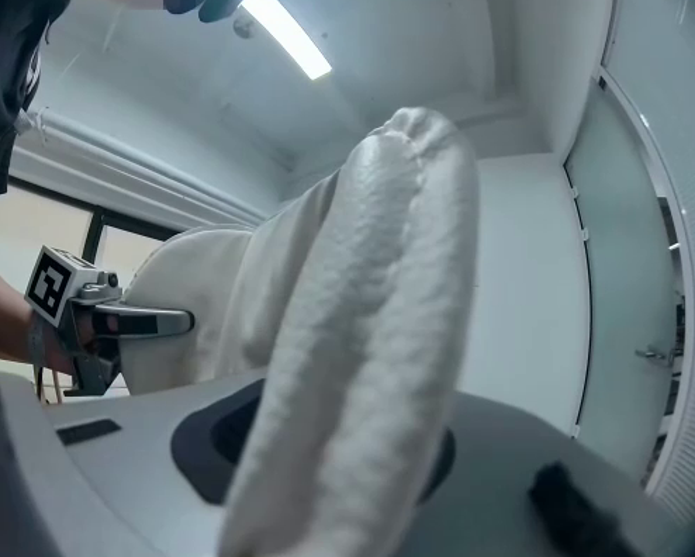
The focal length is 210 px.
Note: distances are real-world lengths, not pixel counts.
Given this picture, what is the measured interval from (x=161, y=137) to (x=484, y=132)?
3401 millimetres

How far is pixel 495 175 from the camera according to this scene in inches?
63.38

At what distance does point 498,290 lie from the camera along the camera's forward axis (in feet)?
5.03

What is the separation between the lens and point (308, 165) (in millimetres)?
2813

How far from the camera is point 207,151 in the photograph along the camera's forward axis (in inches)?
71.54

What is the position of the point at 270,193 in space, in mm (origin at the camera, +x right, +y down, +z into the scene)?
(-1072, -1212, 2730)

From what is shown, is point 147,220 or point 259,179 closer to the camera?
point 147,220

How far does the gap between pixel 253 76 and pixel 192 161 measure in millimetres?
1163

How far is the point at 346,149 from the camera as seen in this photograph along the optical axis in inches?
99.69

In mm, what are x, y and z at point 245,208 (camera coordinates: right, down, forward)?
(-1037, -712, 1936)

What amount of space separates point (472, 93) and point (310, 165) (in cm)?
231.5

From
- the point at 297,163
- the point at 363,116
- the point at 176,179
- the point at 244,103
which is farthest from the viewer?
the point at 297,163

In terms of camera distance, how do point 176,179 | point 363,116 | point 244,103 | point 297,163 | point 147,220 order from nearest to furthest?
point 176,179, point 147,220, point 244,103, point 363,116, point 297,163

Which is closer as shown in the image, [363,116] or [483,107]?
[483,107]

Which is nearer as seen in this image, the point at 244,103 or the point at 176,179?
the point at 176,179

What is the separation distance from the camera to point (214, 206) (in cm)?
182.1

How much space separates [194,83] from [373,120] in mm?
2263

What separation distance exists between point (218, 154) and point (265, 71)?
3.559 feet

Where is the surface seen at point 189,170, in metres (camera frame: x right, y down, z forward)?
(-1.641, -1.125, 1.680)

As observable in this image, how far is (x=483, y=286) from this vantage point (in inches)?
62.78

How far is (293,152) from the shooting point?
2834mm

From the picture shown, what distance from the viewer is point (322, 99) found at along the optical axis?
1972 millimetres

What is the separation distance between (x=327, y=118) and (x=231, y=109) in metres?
1.24
